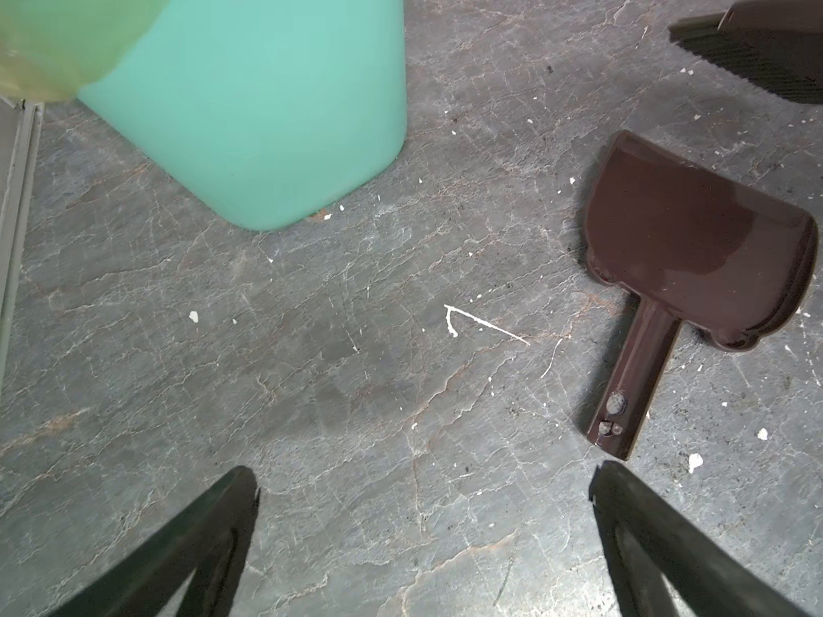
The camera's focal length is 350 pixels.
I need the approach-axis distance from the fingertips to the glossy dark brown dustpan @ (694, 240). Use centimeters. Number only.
20.5
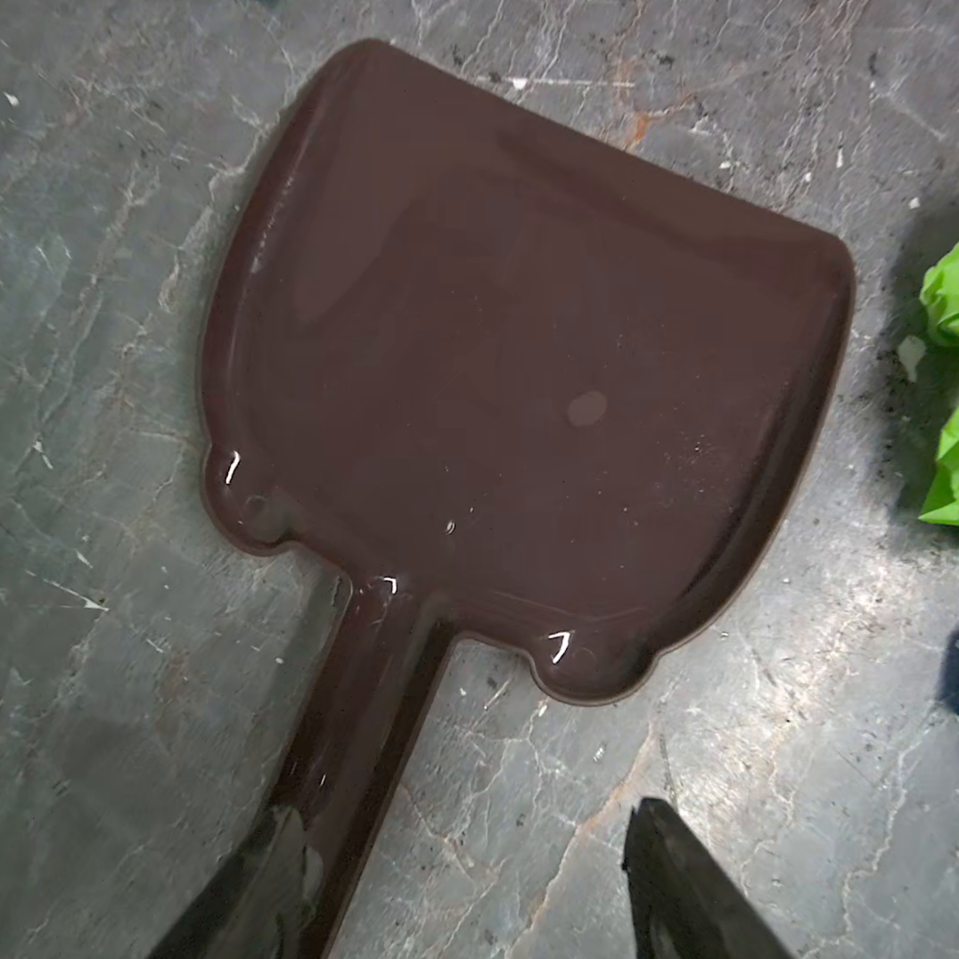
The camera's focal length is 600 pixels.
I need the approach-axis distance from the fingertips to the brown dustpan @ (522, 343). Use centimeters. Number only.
11.7
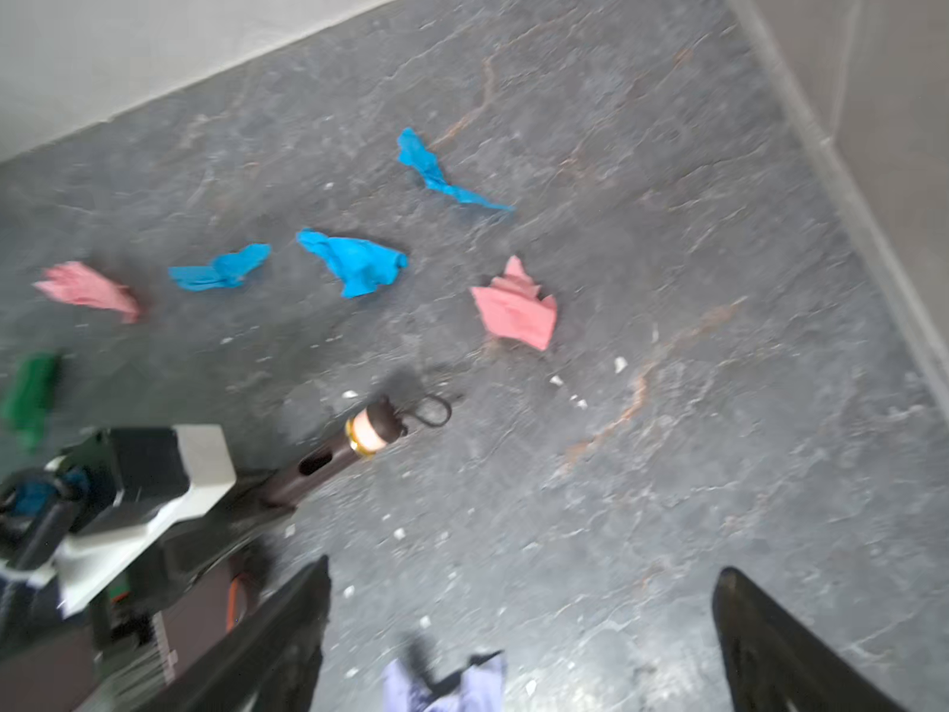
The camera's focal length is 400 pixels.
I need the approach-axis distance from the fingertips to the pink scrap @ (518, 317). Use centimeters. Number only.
20.4
